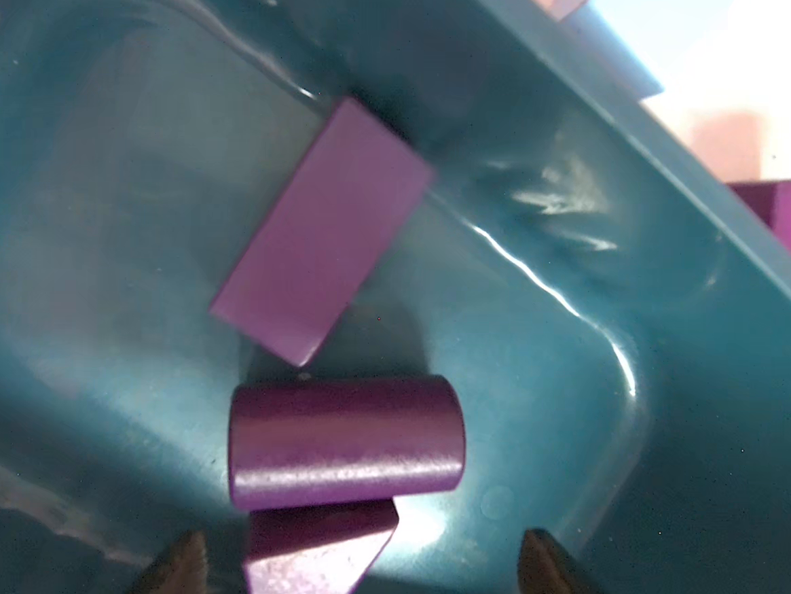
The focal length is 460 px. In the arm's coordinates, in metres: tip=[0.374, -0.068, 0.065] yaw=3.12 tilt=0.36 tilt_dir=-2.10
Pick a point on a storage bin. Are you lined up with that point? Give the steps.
Storage bin: pixel (750, 321)
Where the gripper would land: (346, 500)
Gap right in the image ≈ 0.084 m
Gap up in the image ≈ 0.045 m
Image right, in the arm's axes = (cos(yaw), sin(yaw)) = (cos(3.12), sin(3.12)) = (-1.000, 0.022)
Image up, in the arm's axes = (-sin(yaw), cos(yaw)) = (-0.022, -1.000)
Move = gap right · image right + gap up · image up = 0.084 · (-1.000, 0.022) + 0.045 · (-0.022, -1.000) = (-0.085, -0.043) m
Target = tip + move = (0.374, -0.068) + (-0.085, -0.043) = (0.289, -0.111) m
Length of the move = √((-0.085)² + (-0.043)²) = 0.095 m
Lined up (within 0.02 m)? 0.095 ≥ 0.02, so no
